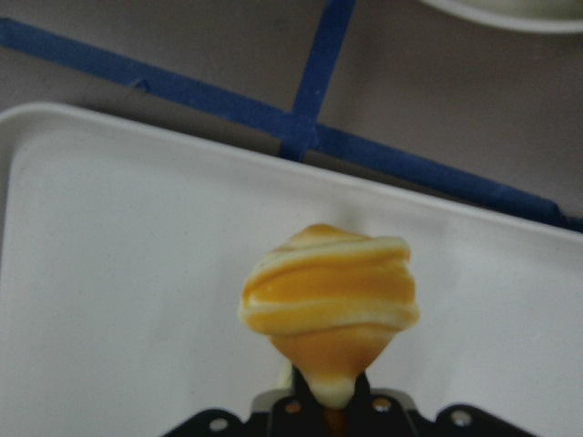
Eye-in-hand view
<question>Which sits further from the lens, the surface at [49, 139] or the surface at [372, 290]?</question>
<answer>the surface at [49, 139]</answer>
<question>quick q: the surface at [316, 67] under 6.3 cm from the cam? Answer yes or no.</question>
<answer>no</answer>
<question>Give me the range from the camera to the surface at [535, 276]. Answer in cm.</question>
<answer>16.8 cm</answer>
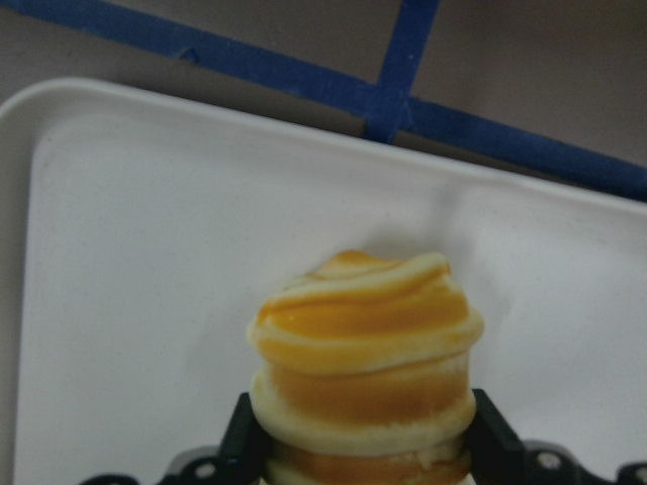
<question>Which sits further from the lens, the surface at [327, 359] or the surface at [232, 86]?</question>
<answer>the surface at [232, 86]</answer>
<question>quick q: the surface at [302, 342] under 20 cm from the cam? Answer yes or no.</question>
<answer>yes</answer>
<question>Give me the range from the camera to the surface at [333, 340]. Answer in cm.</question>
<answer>11.2 cm</answer>
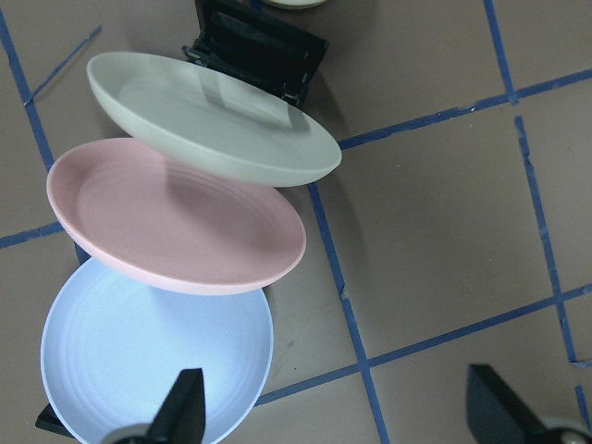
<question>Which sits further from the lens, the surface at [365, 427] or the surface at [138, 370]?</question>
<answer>the surface at [365, 427]</answer>
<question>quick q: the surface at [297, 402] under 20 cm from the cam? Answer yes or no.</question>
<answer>no</answer>
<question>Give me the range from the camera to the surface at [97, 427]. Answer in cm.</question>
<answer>38.0 cm</answer>
